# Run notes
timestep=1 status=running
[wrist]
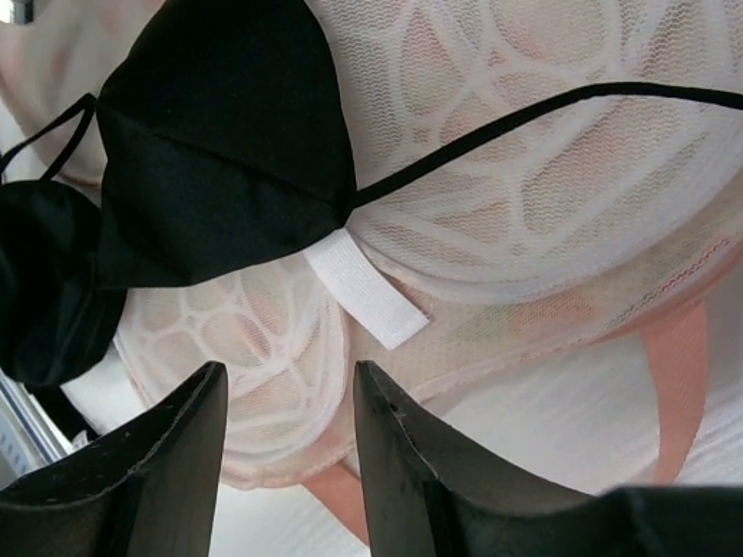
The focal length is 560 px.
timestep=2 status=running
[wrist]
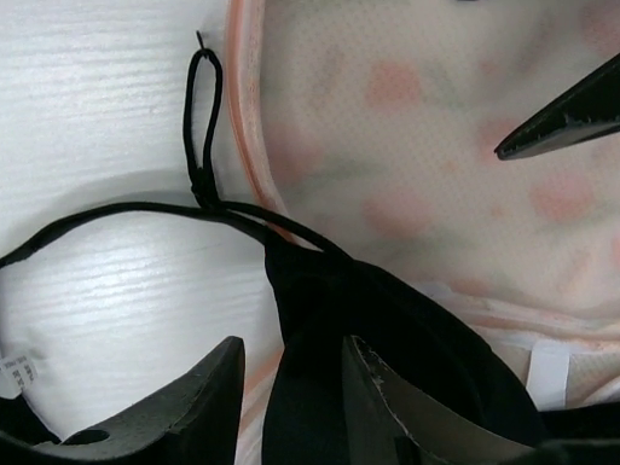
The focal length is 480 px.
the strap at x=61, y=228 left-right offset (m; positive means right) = -0.084
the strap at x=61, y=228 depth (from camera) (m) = 0.171
